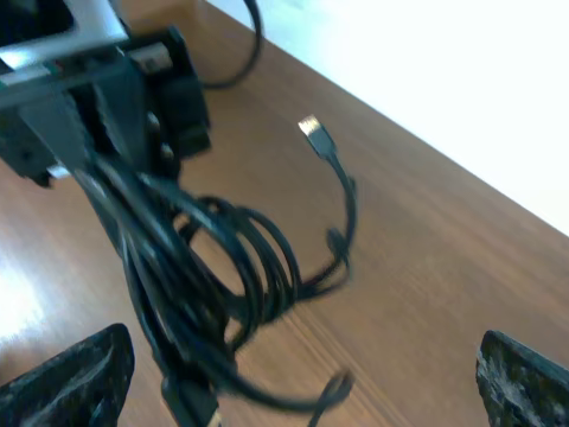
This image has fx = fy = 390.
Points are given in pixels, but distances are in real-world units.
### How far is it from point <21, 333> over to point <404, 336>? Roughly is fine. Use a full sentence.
In the real scene, point <21, 333> and point <404, 336> are separated by 51 cm, point to point.

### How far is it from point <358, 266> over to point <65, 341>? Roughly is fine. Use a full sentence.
In the real scene, point <358, 266> and point <65, 341> are separated by 41 cm, point to point.

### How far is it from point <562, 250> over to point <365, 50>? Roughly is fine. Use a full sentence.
In the real scene, point <562, 250> and point <365, 50> are separated by 47 cm, point to point.

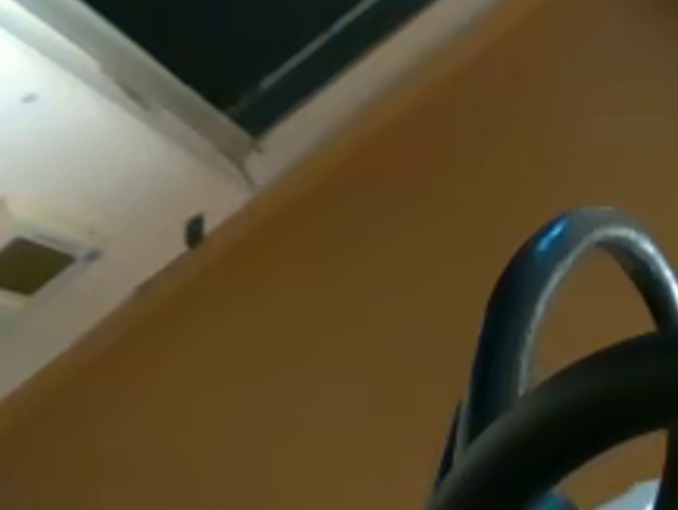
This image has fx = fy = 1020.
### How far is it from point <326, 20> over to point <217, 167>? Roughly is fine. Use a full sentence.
In the real scene, point <326, 20> and point <217, 167> are separated by 16 cm, point to point.

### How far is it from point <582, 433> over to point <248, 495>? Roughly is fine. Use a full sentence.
In the real scene, point <582, 433> and point <248, 495> are separated by 85 cm, point to point.

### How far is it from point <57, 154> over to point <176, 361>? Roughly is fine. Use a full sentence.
In the real scene, point <57, 154> and point <176, 361> are separated by 28 cm, point to point.

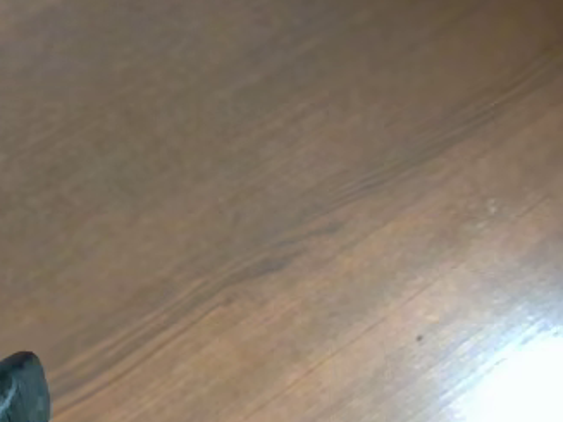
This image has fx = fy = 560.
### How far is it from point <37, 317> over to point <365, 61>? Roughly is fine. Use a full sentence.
In the real scene, point <37, 317> and point <365, 61> are separated by 31 cm, point to point.

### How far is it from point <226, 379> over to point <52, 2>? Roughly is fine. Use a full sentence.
In the real scene, point <226, 379> and point <52, 2> are separated by 32 cm, point to point.

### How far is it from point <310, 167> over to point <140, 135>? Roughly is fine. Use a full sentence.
In the real scene, point <310, 167> and point <140, 135> are separated by 13 cm, point to point.

